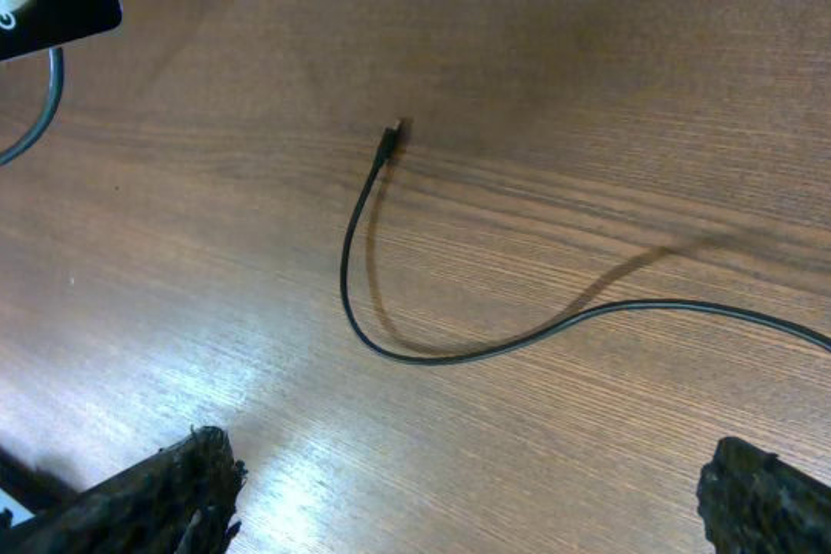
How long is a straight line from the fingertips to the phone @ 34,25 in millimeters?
Distance from the claw tips to the phone @ 34,25 is estimated at 220 mm.
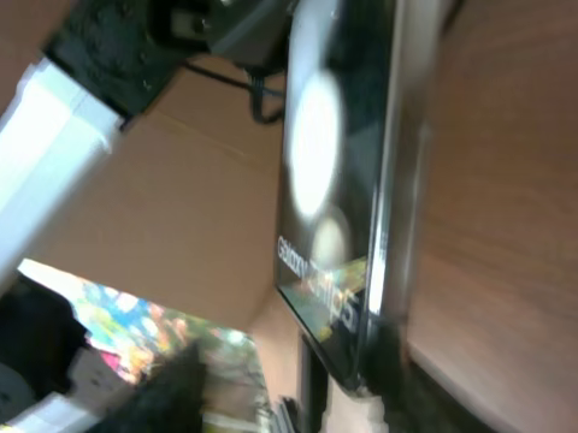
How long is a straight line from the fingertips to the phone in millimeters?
Distance from the claw tips to the phone is estimated at 33 mm.
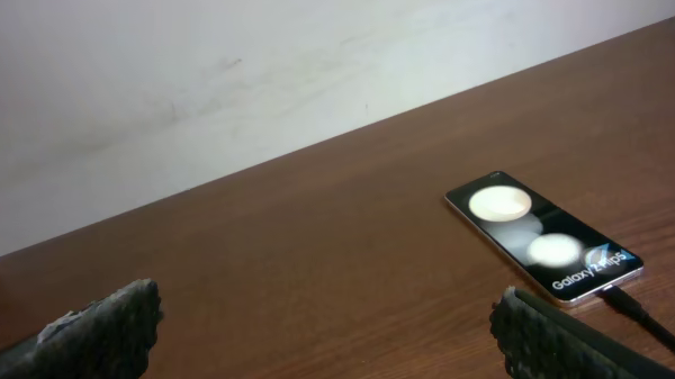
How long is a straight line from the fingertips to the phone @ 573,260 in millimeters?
Distance from the claw tips to the phone is estimated at 262 mm.
